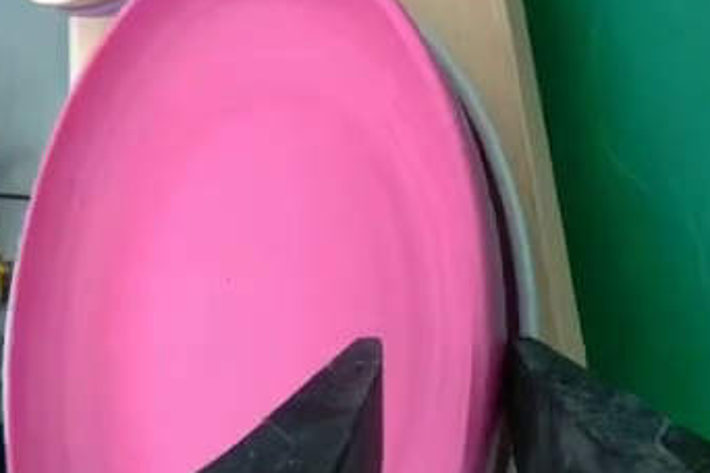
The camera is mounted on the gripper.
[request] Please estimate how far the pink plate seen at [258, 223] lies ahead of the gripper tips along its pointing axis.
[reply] 80 mm
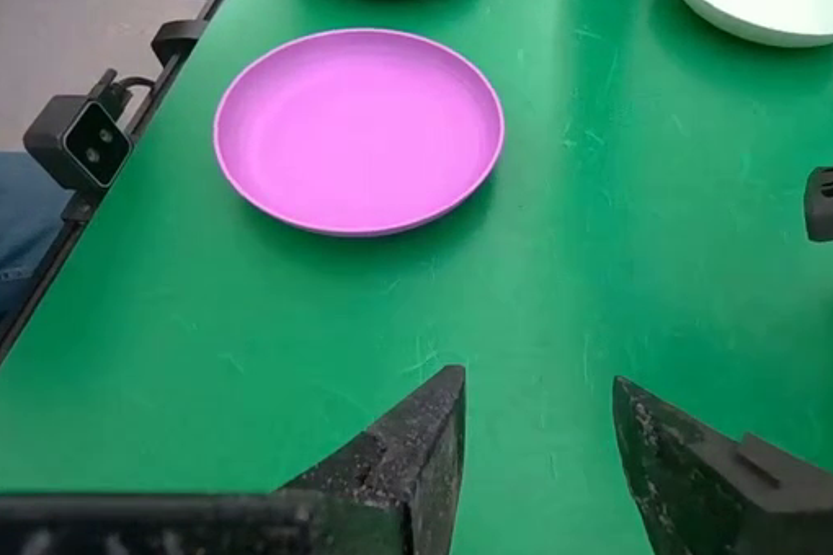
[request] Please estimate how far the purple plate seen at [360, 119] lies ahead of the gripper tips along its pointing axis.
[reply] 303 mm
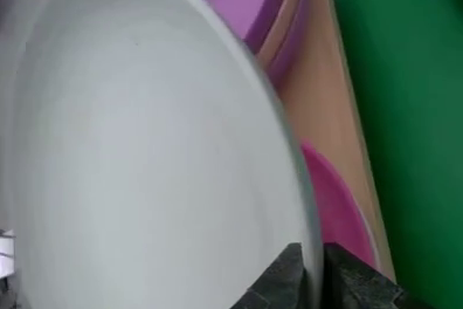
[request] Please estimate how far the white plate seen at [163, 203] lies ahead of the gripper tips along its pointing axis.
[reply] 57 mm
